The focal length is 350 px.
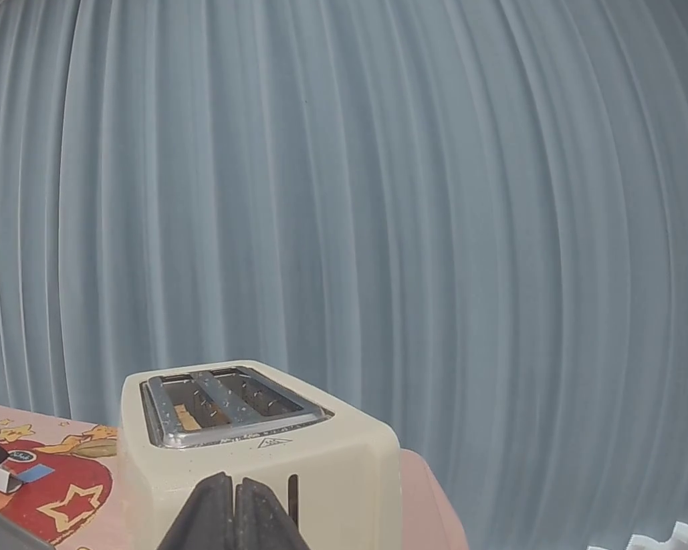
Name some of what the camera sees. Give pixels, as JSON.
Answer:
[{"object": "bread", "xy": [184, 416]}]

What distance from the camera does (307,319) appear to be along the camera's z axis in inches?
38.71

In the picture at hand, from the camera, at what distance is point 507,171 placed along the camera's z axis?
99.8 centimetres

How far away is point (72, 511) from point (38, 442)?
0.782 feet

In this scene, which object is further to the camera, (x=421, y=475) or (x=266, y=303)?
(x=266, y=303)

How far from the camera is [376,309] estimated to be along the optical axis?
980 mm

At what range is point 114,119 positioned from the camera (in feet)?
3.280

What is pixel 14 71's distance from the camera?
1.023 metres

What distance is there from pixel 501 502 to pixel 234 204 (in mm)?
1240

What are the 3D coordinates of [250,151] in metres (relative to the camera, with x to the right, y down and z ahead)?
(-0.270, -0.383, 1.010)

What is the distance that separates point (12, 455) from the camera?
0.311 meters

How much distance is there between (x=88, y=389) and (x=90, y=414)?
95mm

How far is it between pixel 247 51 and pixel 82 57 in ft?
2.326

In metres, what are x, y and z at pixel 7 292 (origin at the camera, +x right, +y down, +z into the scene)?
(-1.379, 0.049, 0.999)

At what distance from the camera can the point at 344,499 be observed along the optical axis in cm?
13.1

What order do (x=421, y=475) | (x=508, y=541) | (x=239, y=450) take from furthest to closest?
1. (x=508, y=541)
2. (x=421, y=475)
3. (x=239, y=450)

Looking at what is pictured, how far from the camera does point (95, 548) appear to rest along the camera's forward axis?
19.9cm

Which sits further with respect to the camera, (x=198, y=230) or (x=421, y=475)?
(x=198, y=230)
